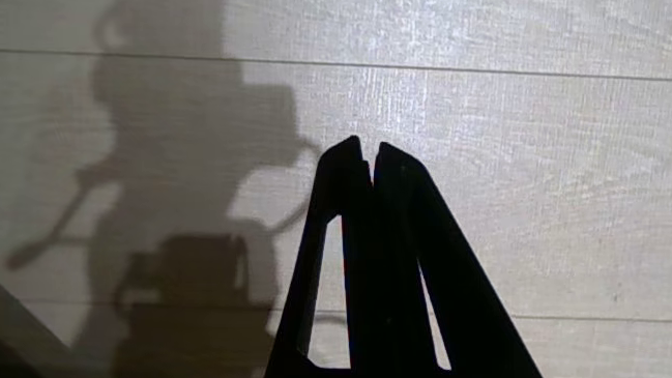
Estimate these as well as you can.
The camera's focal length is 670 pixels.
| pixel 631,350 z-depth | 553 millimeters. |
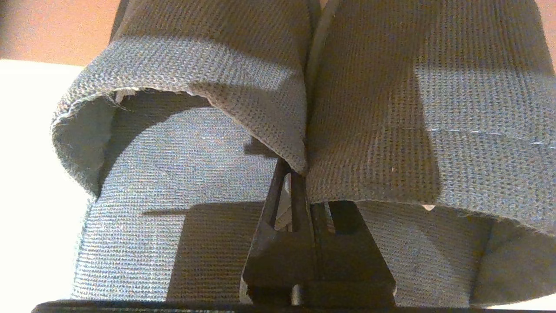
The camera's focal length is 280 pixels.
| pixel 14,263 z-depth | 204 millimeters. |
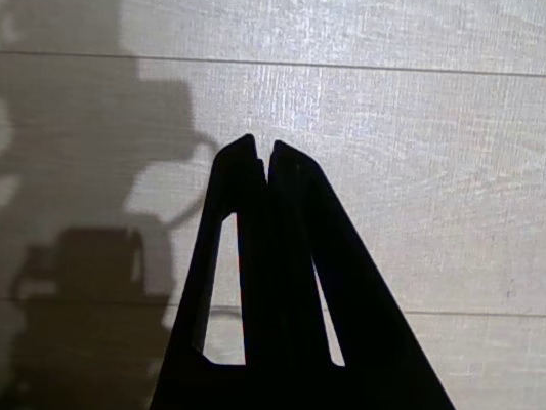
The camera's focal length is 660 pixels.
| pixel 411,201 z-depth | 530 millimeters. |
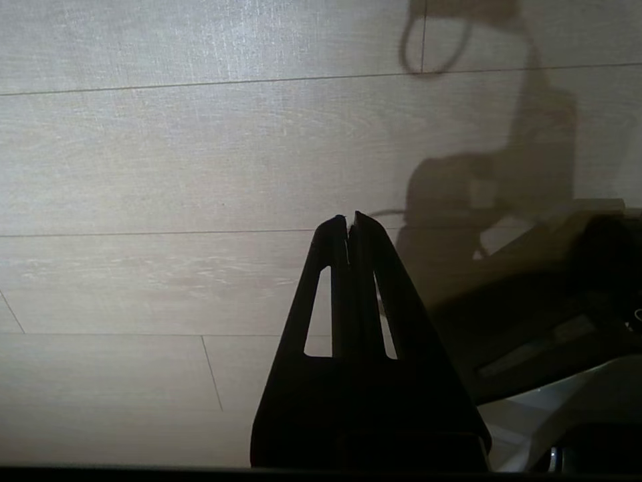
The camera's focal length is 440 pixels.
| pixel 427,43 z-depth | 463 millimeters. |
